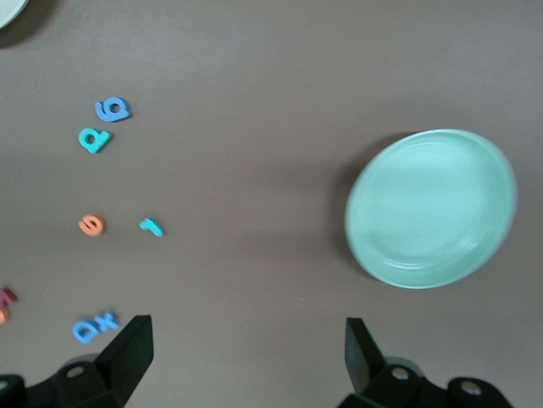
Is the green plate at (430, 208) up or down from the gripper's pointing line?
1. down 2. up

2. up

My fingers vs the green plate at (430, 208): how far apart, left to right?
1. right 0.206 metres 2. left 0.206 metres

1. right 0.206 metres

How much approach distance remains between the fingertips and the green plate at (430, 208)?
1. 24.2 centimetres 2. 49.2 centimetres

1. 24.2 centimetres

